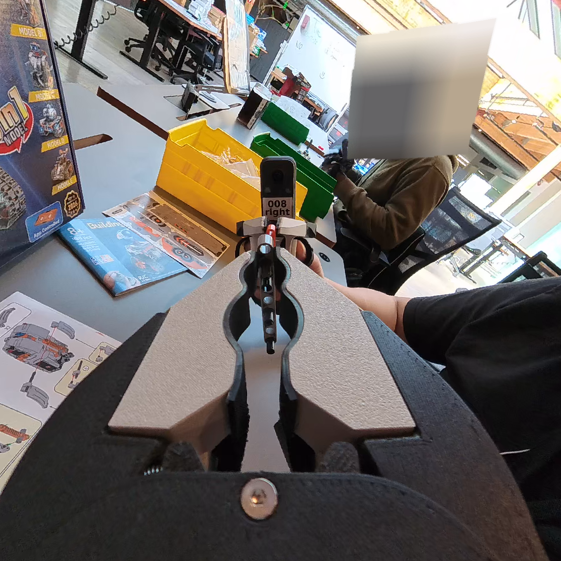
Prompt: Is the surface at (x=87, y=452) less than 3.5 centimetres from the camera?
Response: Nope

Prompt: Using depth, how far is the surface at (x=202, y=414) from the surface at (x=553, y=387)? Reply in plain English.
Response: roughly 40 centimetres

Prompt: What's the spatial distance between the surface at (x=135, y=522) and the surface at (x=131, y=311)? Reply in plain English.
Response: Just about 33 centimetres.

